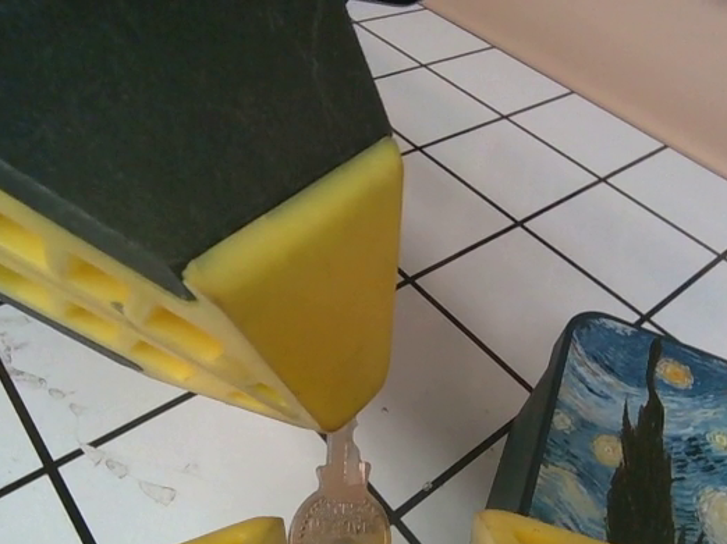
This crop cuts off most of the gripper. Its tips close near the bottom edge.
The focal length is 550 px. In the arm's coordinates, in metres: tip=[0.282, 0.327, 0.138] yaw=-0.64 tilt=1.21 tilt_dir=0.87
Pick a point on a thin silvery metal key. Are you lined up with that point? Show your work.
Thin silvery metal key: at (333, 523)
Spot straight below the gripper: (376, 542)
Offset right in the picture ≈ -0.008 m
Offset up in the picture ≈ 0.000 m
Picture right, in the arm's axes = (cos(yaw), sin(yaw)) = (cos(-0.64), sin(-0.64)) = (0.802, -0.597)
Picture up, in the arm's axes = (-sin(yaw), cos(yaw)) = (0.597, 0.802)
Move = offset right · picture right + offset up · picture up = -0.008 · (0.802, -0.597) + 0.000 · (0.597, 0.802) = (-0.006, 0.005) m
New position = tip + move = (0.282, 0.327) + (-0.006, 0.005) = (0.276, 0.332) m
Length of the move = √((-0.006)² + 0.005²) = 0.008 m
Lined up (within 0.02 m)? 0.008 < 0.02, so yes
